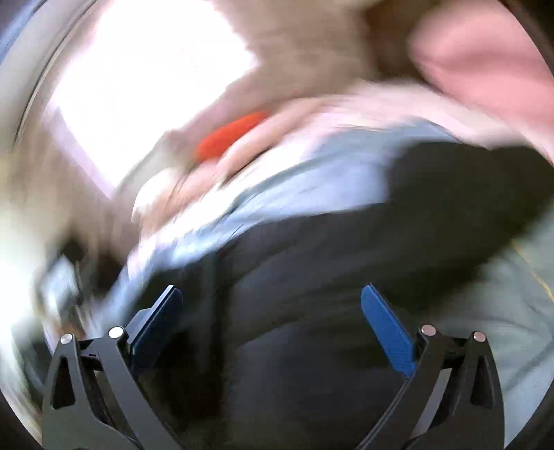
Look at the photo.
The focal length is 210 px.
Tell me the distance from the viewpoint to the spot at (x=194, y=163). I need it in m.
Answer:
1.283m
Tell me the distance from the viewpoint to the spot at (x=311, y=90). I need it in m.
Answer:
1.184m
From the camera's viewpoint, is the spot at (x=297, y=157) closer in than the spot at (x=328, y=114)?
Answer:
yes
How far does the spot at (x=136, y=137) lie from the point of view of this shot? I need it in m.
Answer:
1.289m
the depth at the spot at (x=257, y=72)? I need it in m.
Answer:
1.118m
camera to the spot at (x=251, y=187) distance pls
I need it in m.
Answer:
0.642m
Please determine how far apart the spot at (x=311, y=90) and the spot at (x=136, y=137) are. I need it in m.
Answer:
1.327m
